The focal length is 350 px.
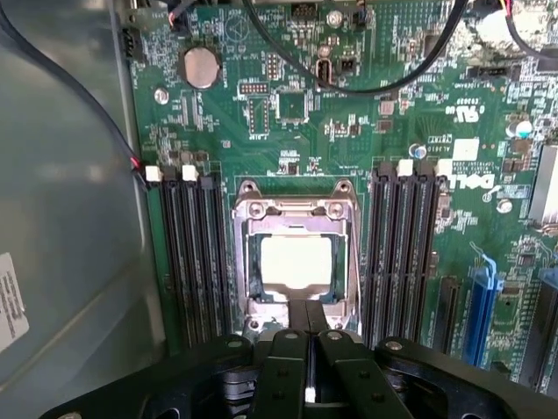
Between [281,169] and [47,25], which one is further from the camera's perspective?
[281,169]

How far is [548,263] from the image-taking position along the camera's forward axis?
20.8cm

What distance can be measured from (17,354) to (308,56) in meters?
0.180

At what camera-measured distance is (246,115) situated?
19.3 cm

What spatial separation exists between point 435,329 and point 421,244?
6.5cm

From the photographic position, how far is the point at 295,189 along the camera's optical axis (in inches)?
8.02

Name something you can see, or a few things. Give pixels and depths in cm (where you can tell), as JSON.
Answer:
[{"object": "round coin battery", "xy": [199, 67], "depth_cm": 18.2}, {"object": "black cable", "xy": [370, 90]}, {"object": "cpu", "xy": [297, 263], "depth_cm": 20.9}]

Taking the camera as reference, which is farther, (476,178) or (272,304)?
(272,304)

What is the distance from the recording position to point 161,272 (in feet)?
0.742

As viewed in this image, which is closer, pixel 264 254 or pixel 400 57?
pixel 400 57

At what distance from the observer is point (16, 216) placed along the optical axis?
0.379 ft

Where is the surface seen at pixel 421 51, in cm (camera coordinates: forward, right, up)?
(17.8, 7.4, 8.2)

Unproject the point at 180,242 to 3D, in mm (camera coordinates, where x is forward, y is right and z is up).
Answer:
(217, -62, -21)

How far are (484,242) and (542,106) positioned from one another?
3.13 inches

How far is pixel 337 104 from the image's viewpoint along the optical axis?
0.618 feet

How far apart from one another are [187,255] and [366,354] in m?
0.142

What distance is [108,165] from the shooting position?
0.173 meters

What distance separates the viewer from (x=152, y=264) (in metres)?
0.223
